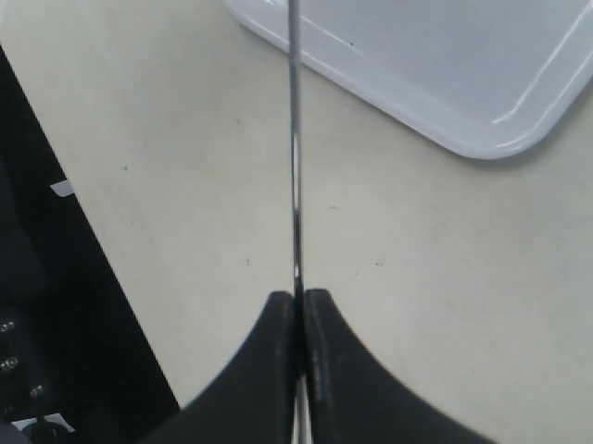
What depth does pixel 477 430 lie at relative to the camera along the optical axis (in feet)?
0.783

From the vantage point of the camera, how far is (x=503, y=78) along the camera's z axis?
8.66 inches

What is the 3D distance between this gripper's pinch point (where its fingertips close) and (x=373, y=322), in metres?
0.145

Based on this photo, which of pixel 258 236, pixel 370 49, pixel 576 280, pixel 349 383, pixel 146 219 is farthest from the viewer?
pixel 146 219

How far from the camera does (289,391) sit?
0.074 meters

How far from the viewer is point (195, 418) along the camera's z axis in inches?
2.57

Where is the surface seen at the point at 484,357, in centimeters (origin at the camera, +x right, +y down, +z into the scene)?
(9.6, 7.9, 23.5)

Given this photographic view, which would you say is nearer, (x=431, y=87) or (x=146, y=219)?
(x=431, y=87)

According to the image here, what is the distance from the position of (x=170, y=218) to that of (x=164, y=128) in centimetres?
6.0

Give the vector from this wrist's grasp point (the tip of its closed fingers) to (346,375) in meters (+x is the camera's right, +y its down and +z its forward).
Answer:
(0.007, -0.005, -0.043)

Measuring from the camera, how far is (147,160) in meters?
0.306

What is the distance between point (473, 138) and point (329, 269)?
104 millimetres

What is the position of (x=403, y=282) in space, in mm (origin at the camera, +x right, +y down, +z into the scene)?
(59, 43, 247)

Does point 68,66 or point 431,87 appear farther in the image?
point 68,66

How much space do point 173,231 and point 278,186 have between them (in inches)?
3.24

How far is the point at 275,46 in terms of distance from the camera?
26.5 cm

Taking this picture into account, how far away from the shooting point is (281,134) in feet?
0.878

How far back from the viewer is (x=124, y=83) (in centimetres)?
30.8

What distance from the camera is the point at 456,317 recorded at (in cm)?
23.8

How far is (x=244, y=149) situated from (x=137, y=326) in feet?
0.589

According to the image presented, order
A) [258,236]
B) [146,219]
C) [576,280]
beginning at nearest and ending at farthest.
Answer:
[576,280] → [258,236] → [146,219]

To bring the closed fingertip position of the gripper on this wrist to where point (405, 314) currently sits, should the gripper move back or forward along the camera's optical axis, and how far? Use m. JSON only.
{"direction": "forward", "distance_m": 0.128}

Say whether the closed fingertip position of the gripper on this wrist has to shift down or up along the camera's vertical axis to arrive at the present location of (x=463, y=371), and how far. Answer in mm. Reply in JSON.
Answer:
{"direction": "down", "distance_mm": 54}

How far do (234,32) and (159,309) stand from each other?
18.7cm

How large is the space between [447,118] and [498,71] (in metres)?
0.031

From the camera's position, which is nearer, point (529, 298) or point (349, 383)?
point (349, 383)

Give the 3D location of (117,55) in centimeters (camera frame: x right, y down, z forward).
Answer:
(-11.9, -10.0, 30.8)
